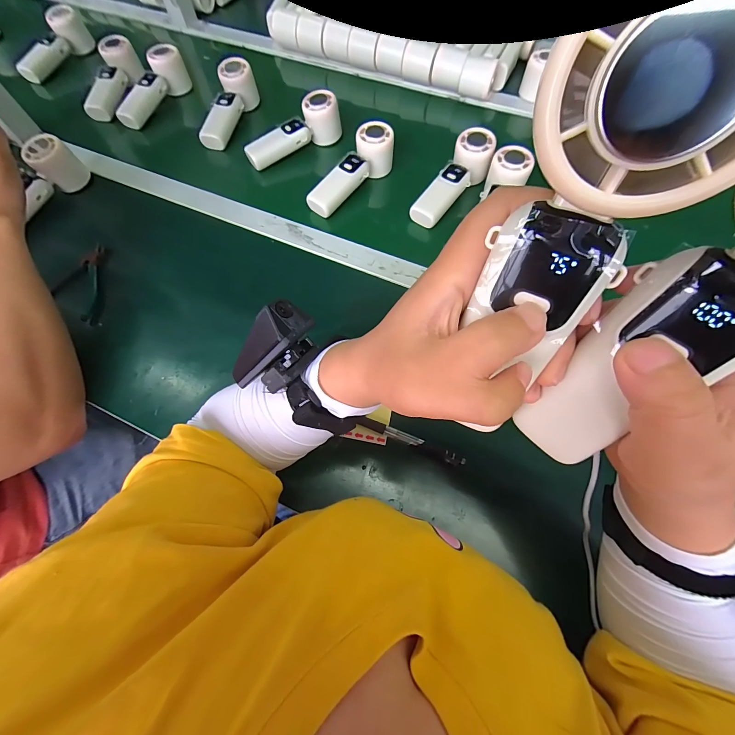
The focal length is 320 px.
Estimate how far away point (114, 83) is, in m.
0.56
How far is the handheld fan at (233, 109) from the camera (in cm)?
54.5
